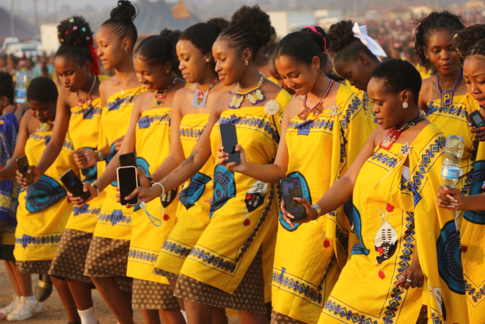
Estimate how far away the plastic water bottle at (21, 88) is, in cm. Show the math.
Opposite edges: (22, 71), (19, 103)
Real size ≈ 37.6 cm
Size in pixels = √((22 - 19)² + (103 - 71)²) = 32 px
Focal length ≈ 1230 px
Depth = focal length × real size / size in pixels = 1230 × 37.6 / 32 = 1445.2 cm
